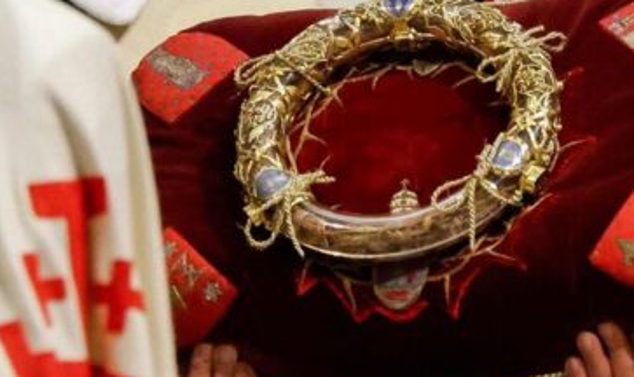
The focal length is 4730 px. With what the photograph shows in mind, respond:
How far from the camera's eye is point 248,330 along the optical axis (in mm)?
6108

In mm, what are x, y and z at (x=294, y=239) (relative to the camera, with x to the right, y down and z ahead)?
(-29, 66, 6022)

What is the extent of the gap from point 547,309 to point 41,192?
105 centimetres

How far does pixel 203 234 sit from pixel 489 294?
0.44 metres

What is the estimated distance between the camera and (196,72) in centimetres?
641

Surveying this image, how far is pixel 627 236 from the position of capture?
5.87 meters

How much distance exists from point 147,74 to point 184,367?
456 millimetres

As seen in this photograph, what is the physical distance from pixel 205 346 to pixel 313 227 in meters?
0.24

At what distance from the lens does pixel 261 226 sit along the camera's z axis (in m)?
6.12

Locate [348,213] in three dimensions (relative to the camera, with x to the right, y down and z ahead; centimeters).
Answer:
(4, 3, 610)

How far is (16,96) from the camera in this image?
5086mm

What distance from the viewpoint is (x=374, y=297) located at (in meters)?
6.01

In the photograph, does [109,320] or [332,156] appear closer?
[109,320]

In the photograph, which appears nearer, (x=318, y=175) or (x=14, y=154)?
(x=14, y=154)

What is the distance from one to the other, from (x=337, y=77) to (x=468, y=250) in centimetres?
50

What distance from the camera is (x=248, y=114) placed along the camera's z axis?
6.25m

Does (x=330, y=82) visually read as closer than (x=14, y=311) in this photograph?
No

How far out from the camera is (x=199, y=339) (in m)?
6.15

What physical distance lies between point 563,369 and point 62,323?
3.48 ft

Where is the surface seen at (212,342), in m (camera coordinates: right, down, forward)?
(-0.14, 0.20, 6.14)

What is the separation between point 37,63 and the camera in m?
5.11
